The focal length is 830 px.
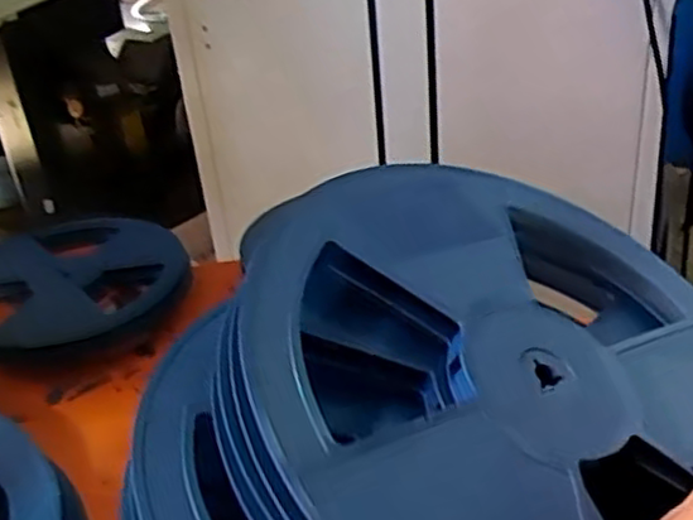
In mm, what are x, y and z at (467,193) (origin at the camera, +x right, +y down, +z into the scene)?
(78, -43, 536)

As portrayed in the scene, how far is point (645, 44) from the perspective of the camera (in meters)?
1.088

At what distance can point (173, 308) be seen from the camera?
1076 mm

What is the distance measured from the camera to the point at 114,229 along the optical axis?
1219mm

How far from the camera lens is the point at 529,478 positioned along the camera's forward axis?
39.8cm

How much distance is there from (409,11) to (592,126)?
29.8cm

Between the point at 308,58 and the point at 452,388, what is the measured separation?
3.439 ft

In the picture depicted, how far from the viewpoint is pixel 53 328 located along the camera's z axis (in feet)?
3.317

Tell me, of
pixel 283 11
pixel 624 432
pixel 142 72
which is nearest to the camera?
pixel 624 432

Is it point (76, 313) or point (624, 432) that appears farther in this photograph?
point (76, 313)

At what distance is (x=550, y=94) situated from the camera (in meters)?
1.111

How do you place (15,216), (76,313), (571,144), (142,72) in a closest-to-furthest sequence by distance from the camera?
(76,313) → (571,144) → (15,216) → (142,72)

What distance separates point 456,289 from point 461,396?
0.072 meters

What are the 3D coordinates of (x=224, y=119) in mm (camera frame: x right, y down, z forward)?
(-219, -252, 1484)

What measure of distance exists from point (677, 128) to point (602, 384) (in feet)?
1.603

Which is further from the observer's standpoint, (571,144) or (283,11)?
(283,11)

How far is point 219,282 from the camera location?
1.140 m

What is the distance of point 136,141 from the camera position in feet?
5.982

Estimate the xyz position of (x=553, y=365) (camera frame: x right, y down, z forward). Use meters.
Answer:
(0.110, 0.056, 0.442)

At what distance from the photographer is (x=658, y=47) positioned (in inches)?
42.71

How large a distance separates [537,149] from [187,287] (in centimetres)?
51.2

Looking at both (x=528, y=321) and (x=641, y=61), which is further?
(x=641, y=61)

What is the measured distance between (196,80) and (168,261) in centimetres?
42.5
